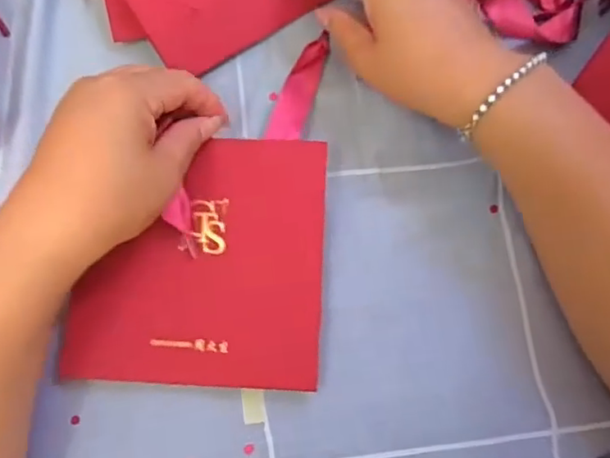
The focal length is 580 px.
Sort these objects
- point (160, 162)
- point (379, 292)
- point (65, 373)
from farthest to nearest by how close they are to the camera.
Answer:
point (379, 292)
point (65, 373)
point (160, 162)

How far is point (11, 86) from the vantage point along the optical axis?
0.358 m

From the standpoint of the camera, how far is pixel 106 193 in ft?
0.860

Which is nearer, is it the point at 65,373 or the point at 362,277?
the point at 65,373

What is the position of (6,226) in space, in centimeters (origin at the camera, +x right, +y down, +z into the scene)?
(-13.6, -0.1, 25.6)

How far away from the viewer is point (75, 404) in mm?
308

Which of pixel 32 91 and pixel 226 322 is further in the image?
pixel 32 91

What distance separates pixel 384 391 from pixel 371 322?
0.131ft

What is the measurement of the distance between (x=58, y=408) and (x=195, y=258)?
10.8 centimetres

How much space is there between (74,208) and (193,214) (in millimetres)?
79

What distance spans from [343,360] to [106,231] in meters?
0.153

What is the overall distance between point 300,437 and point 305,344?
52mm

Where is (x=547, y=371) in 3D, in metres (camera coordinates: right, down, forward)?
(0.138, 0.081, 0.336)

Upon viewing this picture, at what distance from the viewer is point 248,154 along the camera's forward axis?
13.10 inches

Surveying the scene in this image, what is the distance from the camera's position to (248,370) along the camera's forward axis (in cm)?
31.3

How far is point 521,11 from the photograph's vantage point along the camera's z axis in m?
0.376

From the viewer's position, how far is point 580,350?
1.089 feet

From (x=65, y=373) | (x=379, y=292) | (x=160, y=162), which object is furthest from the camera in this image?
(x=379, y=292)

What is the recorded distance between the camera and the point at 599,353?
317 mm

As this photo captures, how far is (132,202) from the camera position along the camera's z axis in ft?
0.895

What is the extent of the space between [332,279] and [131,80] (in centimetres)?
15.9

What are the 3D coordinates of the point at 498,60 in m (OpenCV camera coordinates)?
(0.106, -0.092, 0.320)

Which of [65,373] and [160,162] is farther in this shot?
[65,373]
